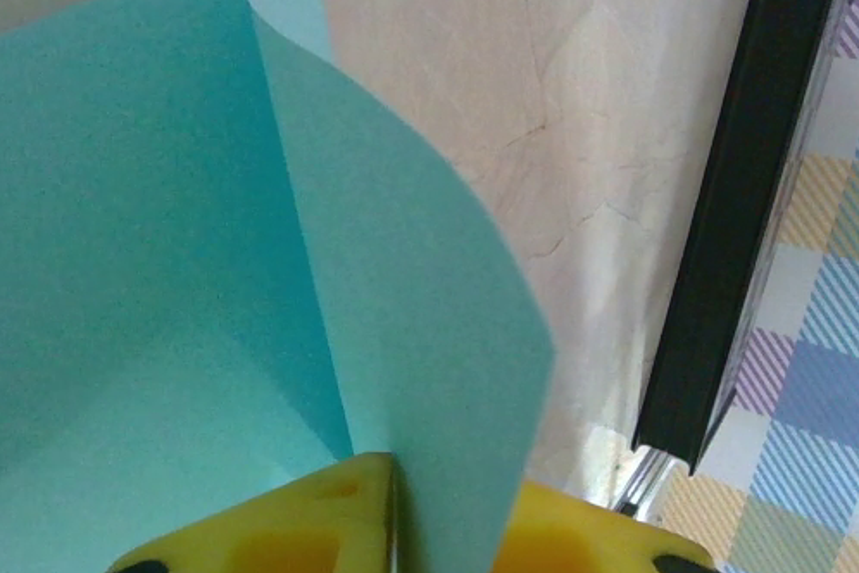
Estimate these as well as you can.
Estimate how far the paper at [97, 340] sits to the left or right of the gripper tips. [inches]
Left 1.7 in
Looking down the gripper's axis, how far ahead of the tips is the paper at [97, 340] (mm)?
10 mm
